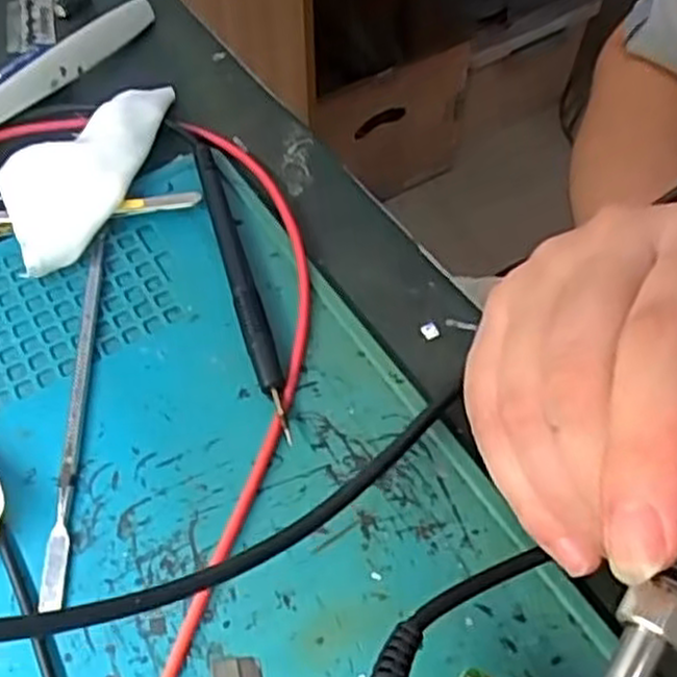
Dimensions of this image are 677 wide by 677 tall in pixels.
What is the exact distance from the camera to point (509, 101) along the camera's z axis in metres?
1.40

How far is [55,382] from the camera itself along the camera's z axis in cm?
25.9

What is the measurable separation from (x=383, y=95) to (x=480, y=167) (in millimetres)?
327

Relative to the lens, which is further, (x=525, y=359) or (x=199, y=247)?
(x=199, y=247)

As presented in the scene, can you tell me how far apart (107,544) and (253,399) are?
64 mm

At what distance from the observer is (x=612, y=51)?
41.7 centimetres

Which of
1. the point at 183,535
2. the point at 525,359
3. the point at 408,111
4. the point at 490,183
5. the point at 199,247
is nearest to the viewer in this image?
the point at 525,359

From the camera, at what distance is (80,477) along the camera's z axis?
0.24 metres

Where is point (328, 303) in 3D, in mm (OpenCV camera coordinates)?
(-4, -12, 276)

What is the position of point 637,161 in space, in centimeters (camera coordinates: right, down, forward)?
(12.7, -7.5, 36.6)

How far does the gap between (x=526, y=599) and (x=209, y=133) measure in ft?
0.70

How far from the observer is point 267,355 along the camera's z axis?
0.25m

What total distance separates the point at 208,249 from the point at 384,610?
142 millimetres

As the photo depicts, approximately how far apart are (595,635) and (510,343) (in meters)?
0.08

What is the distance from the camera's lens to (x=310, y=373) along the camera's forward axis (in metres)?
0.26

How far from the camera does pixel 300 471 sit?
0.786 ft

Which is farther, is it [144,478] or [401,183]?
[401,183]

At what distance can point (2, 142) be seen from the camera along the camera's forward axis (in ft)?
1.04

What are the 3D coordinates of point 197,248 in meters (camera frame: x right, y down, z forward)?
(-0.052, -0.033, 0.291)

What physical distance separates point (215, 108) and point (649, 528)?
0.25m

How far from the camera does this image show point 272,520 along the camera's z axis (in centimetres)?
23.1

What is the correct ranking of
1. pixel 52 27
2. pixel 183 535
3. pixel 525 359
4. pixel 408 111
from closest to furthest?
pixel 525 359 < pixel 183 535 < pixel 52 27 < pixel 408 111

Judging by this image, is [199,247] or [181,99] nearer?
[199,247]
